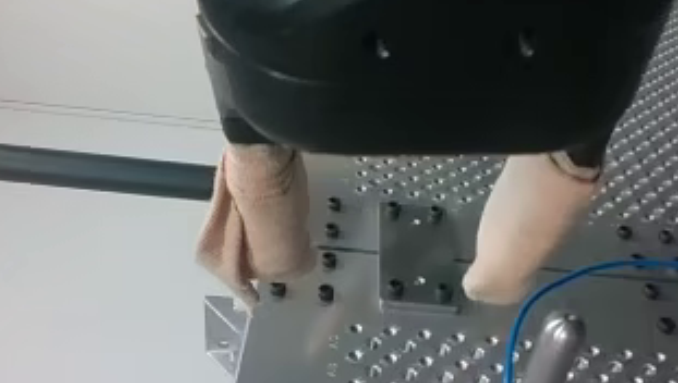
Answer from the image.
how far away is the point at (x=469, y=379) from the camera in this shot
I'd say 0.36 meters.

how far away is the point at (x=650, y=362) from the camera in this shot
I'd say 0.38 meters.

how far away is the point at (x=5, y=225) from the camera in this shot
I'd say 1.46 meters.

